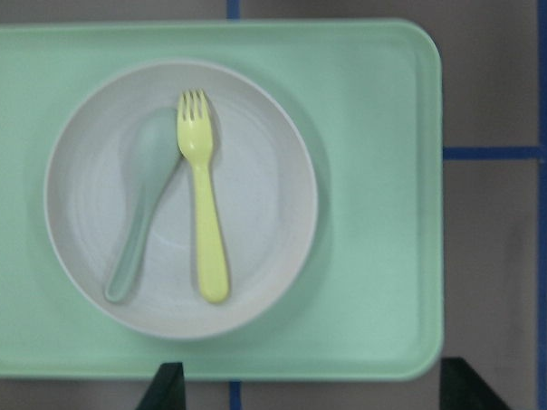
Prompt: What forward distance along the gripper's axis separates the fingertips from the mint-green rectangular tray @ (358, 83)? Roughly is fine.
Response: 18 cm

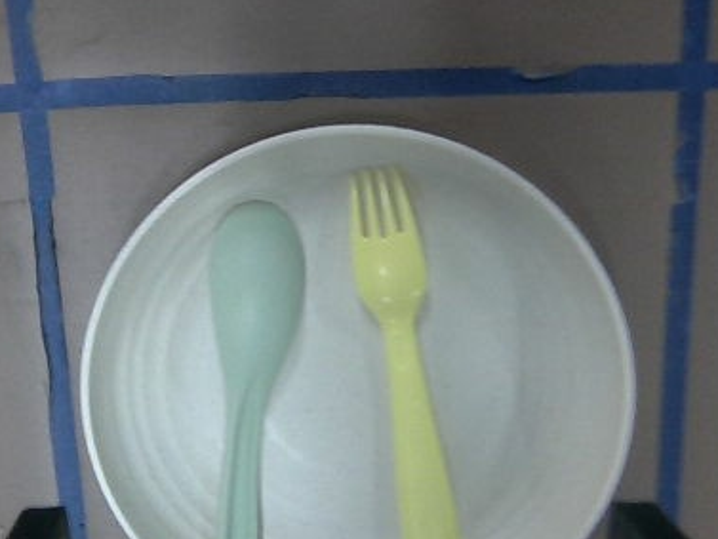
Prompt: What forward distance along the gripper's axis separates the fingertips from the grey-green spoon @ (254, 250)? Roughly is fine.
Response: 18 cm

